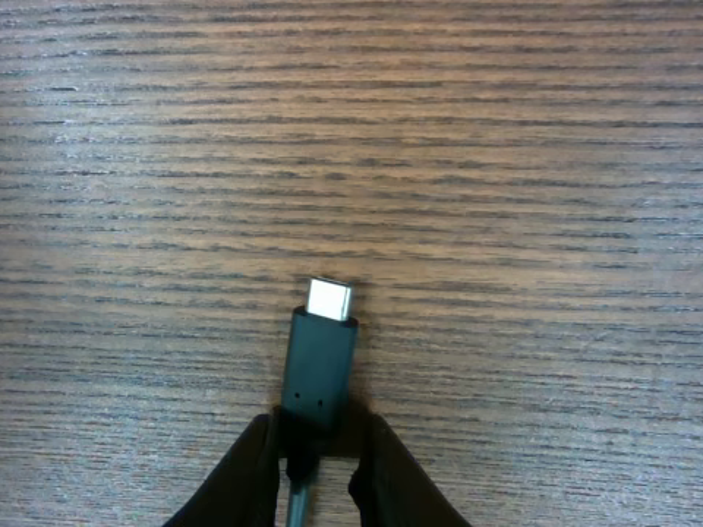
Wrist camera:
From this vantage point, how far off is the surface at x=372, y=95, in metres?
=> 0.083 m
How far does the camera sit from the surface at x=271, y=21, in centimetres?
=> 8.0 cm
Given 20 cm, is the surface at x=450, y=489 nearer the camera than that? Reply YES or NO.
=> YES
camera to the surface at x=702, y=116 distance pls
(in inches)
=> 3.3 in
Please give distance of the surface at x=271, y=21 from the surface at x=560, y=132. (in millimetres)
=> 54 mm
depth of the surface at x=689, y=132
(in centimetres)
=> 8.5 cm
